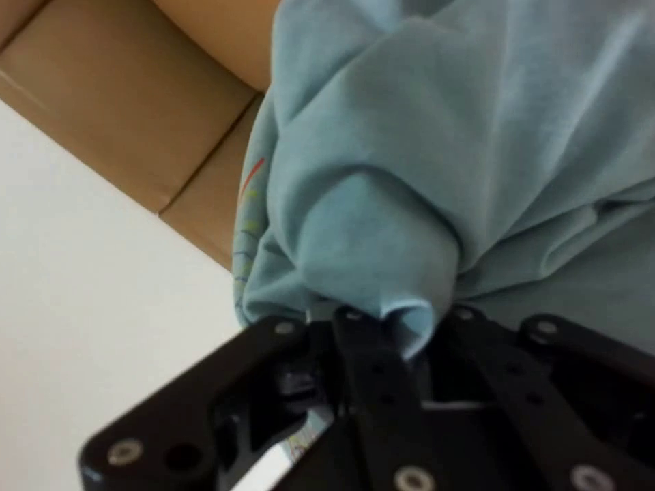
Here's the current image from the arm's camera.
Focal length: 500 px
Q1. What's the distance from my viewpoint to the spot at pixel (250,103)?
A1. 57.7 inches

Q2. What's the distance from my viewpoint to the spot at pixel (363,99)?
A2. 5.2 inches

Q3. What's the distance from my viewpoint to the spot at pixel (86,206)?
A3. 53.7 inches

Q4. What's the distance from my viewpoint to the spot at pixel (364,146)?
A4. 5.1 inches

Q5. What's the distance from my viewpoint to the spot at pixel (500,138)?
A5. 5.5 inches

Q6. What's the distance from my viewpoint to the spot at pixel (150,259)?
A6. 56.4 inches

